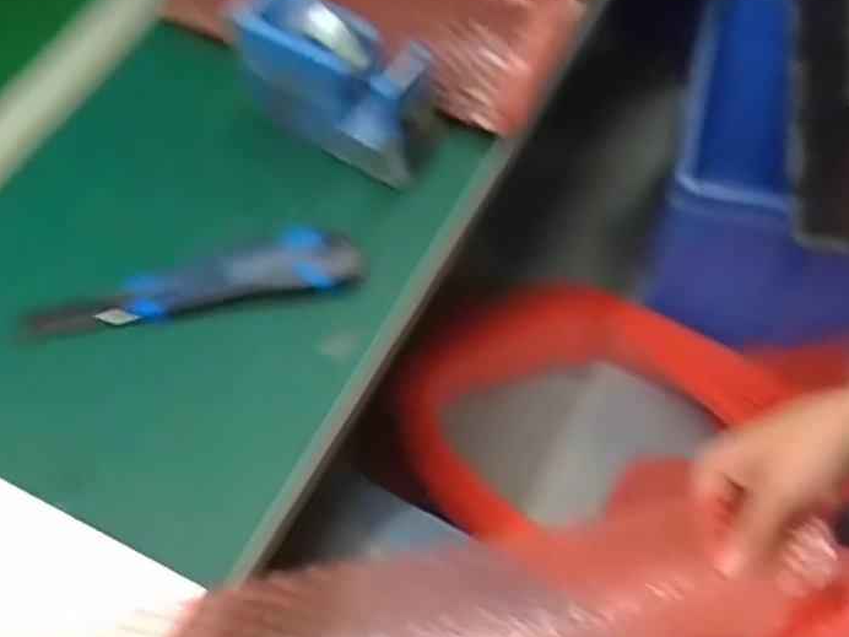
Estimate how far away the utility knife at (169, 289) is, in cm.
49.5
